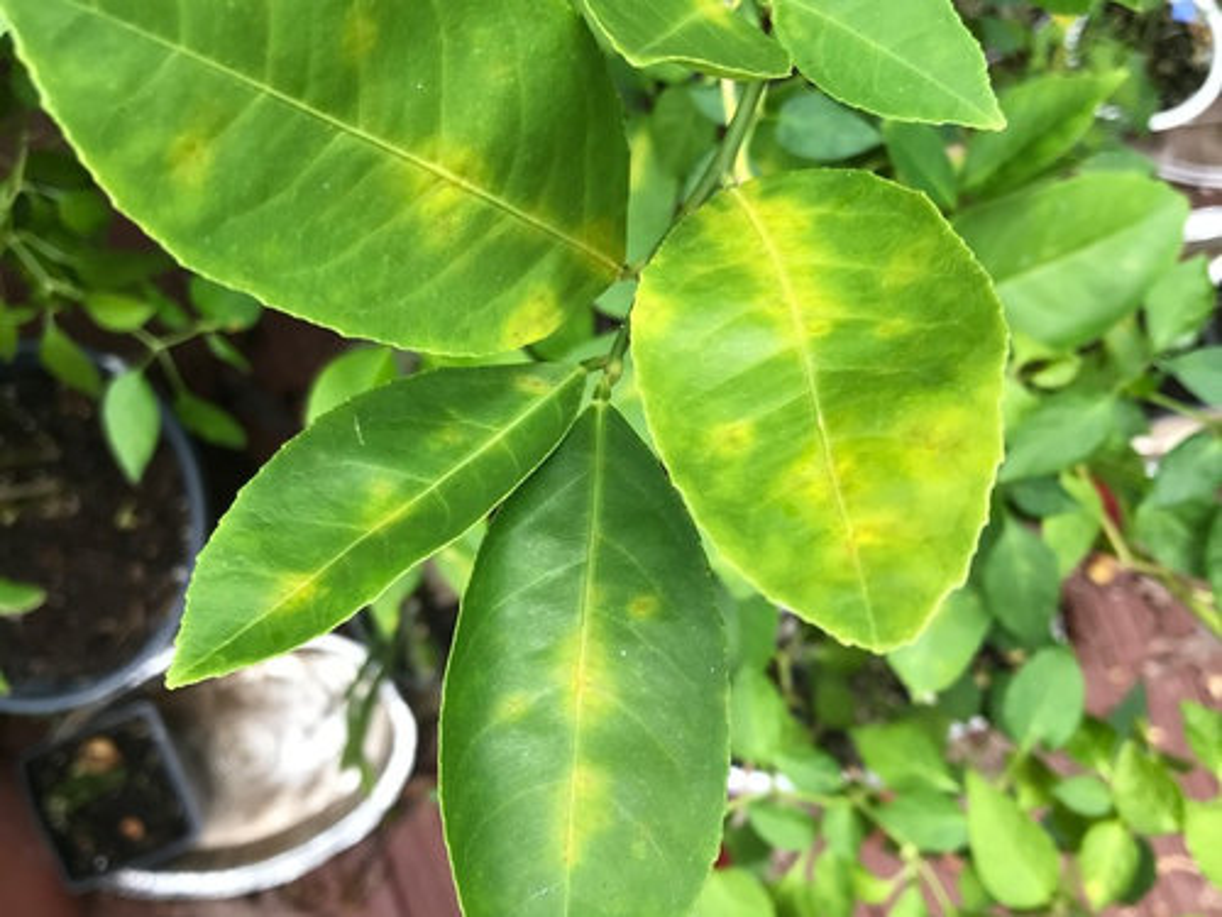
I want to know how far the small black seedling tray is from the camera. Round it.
0.90 m
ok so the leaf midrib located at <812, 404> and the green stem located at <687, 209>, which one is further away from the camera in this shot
the green stem
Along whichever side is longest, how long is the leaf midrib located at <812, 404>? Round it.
0.08 m
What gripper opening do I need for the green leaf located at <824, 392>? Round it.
0.06 m
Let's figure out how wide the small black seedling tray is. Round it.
0.09 m
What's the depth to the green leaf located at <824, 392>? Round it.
0.32 m
